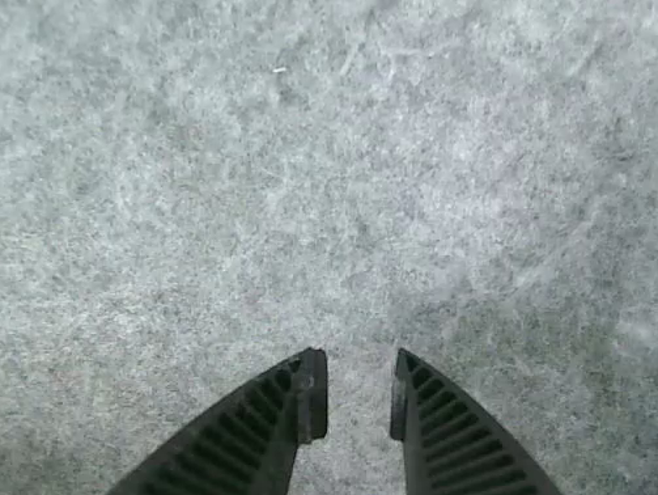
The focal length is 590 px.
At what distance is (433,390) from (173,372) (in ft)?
0.277

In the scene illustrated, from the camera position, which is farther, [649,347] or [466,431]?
[649,347]

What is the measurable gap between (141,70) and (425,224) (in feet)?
0.282

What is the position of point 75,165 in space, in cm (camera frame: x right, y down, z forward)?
(-6.6, -2.1, 16.2)

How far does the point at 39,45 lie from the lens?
157 millimetres

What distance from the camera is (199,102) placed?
0.161 metres

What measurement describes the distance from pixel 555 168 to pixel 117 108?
122 millimetres

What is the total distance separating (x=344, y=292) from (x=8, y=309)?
0.092 metres

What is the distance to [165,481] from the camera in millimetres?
89

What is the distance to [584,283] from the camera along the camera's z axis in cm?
17.5

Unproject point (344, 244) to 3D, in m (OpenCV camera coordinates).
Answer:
(0.005, -0.001, 0.169)

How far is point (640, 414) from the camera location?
18.3cm

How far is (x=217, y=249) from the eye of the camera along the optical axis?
167 millimetres

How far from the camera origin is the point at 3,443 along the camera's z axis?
173mm

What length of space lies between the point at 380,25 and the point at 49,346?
126 mm

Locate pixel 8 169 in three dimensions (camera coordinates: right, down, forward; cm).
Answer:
(-8.3, -2.0, 16.1)

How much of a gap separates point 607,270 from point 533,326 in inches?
1.11

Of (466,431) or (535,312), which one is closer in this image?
(466,431)

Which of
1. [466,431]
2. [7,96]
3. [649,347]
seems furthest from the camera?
[649,347]

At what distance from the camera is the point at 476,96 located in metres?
0.164

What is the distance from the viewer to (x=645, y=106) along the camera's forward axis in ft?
0.549

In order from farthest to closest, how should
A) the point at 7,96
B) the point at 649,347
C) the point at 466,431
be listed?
the point at 649,347, the point at 7,96, the point at 466,431

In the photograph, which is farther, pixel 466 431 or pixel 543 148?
pixel 543 148
